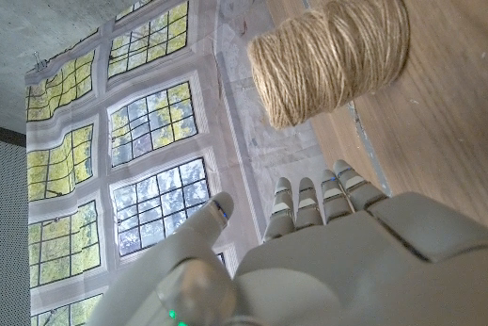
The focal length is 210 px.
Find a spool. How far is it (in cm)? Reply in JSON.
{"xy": [333, 57], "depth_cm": 13.8}
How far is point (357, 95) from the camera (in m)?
0.163
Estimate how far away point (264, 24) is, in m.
0.614
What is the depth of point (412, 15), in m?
0.134
